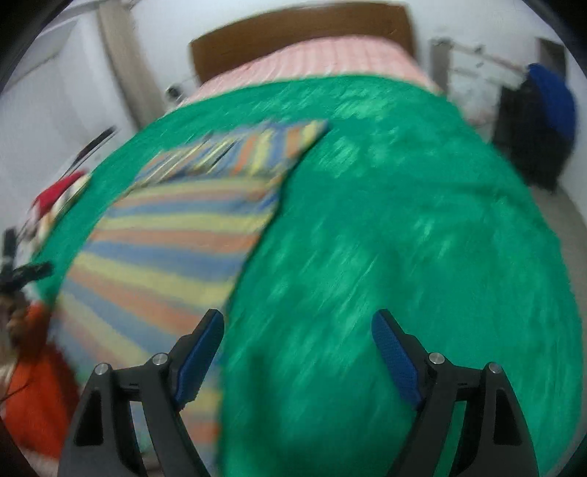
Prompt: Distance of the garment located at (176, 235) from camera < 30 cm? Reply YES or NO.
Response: YES

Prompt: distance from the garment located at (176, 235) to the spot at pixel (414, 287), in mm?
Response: 247 mm

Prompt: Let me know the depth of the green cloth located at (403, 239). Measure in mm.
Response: 183 mm

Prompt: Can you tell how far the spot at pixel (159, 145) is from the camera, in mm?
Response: 541 mm

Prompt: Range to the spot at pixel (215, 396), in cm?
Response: 12.6 cm

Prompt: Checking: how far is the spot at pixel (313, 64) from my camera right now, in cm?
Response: 98.0 cm

